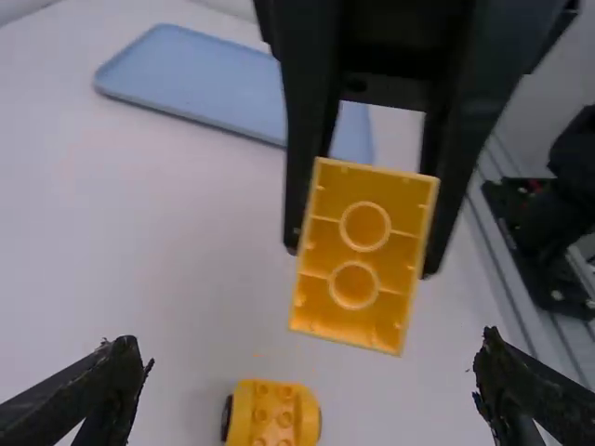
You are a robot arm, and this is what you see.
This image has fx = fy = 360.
Question: For this image, determine the depth of the yellow brick near [363, 255]. (Unit: cm) No need to be exact.
Answer: about 10 cm

Question: Give the depth of the surface at [530, 386] relative to the camera. (Unit: cm) No need to be exact.
Answer: about 7 cm

Question: Length of the straight line joining the surface at [488, 77] and the yellow brick near [363, 255]? (Unit: cm) No need to be exact.
Answer: about 5 cm

Question: Say whether the surface at [368, 148] is located less than 35 cm from the camera that shot this. (Y/N)
Answer: N

Question: Which one is more distant from the lens: the surface at [488, 77] or the surface at [226, 402]?
Answer: the surface at [226, 402]

Question: which is deeper the surface at [206, 171] or the surface at [199, 354]
Answer: the surface at [206, 171]

Question: I want to know how far the surface at [199, 354] is from the surface at [206, 171]. (Unit: cm) No need to be exact.
Answer: about 21 cm

Question: If I drew a straight line from the surface at [226, 402] to the surface at [530, 386], how long would it be? (Unit: cm) No need to be exact.
Answer: about 21 cm

